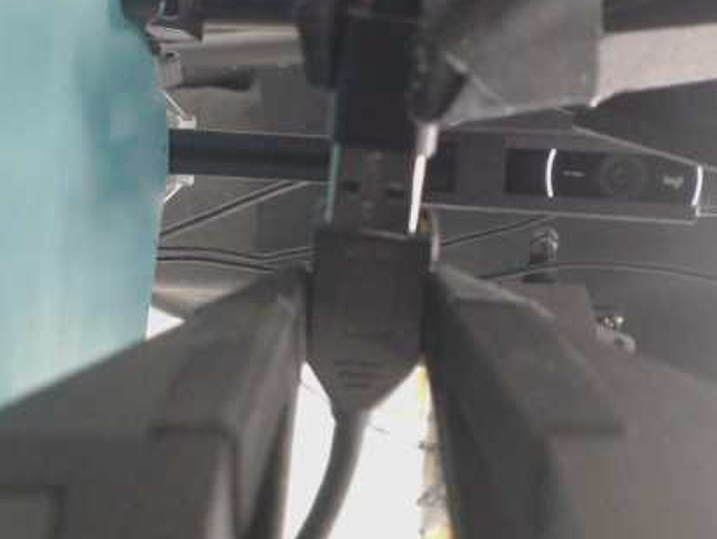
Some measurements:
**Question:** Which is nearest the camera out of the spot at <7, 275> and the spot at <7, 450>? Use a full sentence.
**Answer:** Of the spot at <7, 275> and the spot at <7, 450>, the one in front from the camera's view is the spot at <7, 450>.

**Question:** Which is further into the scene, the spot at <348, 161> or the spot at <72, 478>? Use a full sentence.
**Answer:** Measured from the camera, the farther of the spot at <348, 161> and the spot at <72, 478> is the spot at <348, 161>.

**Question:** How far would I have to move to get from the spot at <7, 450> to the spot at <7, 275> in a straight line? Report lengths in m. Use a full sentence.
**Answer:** A string stretched from the spot at <7, 450> to the spot at <7, 275> would measure 0.356 m.

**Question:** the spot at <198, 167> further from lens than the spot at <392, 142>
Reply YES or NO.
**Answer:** YES

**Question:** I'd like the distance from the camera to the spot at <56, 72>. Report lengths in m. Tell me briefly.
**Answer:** The spot at <56, 72> sits 0.445 m from the camera.

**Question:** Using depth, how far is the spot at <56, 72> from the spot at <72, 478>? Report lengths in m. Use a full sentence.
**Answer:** The real-world distance between the spot at <56, 72> and the spot at <72, 478> is approximately 0.393 m.

